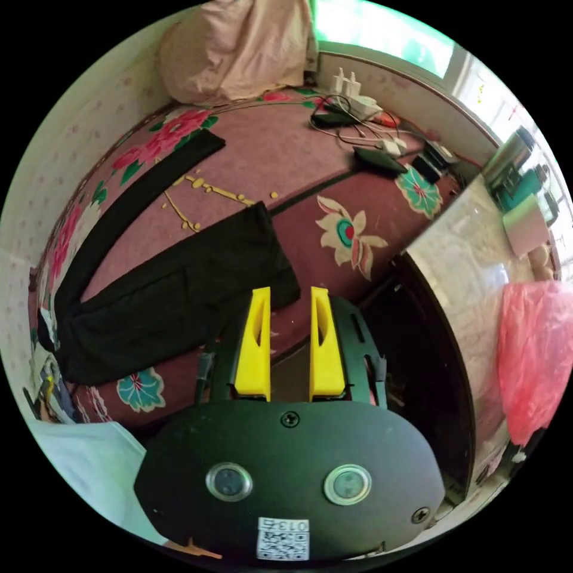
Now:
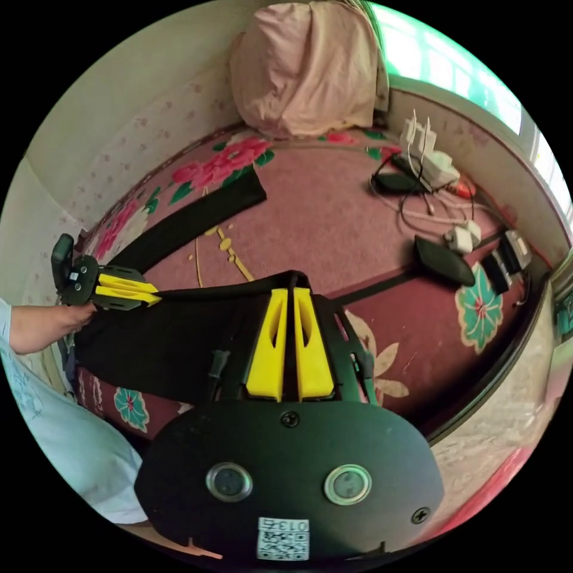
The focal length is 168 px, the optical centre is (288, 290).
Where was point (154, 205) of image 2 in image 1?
[103, 194]
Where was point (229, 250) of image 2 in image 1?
[204, 185]
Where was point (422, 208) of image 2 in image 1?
[355, 133]
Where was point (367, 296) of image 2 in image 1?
[330, 186]
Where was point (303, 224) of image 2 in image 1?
[264, 153]
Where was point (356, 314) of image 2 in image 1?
[326, 197]
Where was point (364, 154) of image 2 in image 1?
[299, 105]
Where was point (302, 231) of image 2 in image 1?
[265, 157]
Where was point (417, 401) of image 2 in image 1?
[398, 250]
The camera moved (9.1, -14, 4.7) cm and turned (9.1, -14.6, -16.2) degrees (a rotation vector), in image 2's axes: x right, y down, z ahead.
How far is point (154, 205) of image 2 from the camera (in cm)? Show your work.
Match in image 1: (103, 194)
Lens distortion: too large to triangulate
Depth by eye ≈ 63.0 cm
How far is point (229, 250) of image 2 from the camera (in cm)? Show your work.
Match in image 1: (204, 185)
Lens distortion: too large to triangulate
Depth by eye ≈ 35.5 cm
